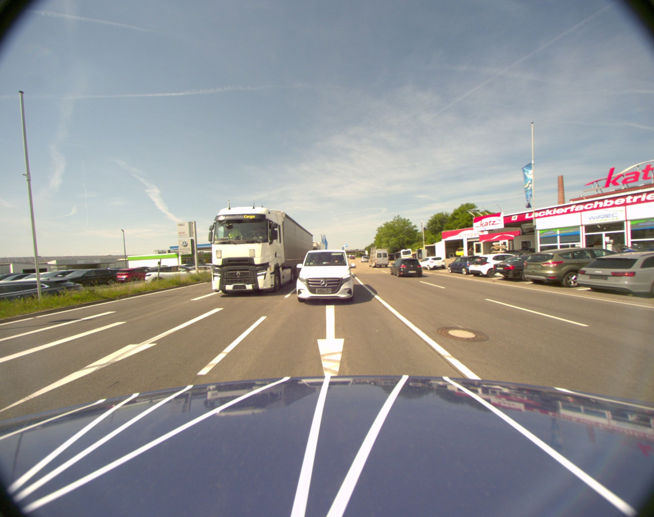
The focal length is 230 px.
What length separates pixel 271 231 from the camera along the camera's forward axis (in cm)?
1041

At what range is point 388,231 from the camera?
208 feet

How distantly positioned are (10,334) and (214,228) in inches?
232

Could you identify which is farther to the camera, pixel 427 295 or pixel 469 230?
pixel 469 230

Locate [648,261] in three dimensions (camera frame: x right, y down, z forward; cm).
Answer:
(1059, 0, 758)

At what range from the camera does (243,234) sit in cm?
1093

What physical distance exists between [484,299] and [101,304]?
47.7 ft

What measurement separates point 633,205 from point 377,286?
58.1 feet

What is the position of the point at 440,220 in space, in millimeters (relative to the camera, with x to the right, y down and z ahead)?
(25372, -9240, 51905)

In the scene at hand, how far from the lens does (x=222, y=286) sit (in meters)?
9.17

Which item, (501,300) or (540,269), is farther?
(540,269)

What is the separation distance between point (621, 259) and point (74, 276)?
33.2 m

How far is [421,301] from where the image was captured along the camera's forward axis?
8.28 m

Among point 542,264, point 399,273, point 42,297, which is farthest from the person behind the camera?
point 399,273

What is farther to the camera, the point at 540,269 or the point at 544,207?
the point at 544,207

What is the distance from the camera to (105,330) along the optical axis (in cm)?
583

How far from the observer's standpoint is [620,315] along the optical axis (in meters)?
6.02

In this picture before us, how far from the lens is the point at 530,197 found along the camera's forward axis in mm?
20376

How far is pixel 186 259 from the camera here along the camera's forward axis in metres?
53.0

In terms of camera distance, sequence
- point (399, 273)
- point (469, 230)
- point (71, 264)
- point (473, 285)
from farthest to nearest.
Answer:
point (71, 264)
point (469, 230)
point (399, 273)
point (473, 285)

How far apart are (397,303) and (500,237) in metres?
30.0

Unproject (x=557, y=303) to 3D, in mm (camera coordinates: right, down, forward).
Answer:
(7624, 1388, 7624)

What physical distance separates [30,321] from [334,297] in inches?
358
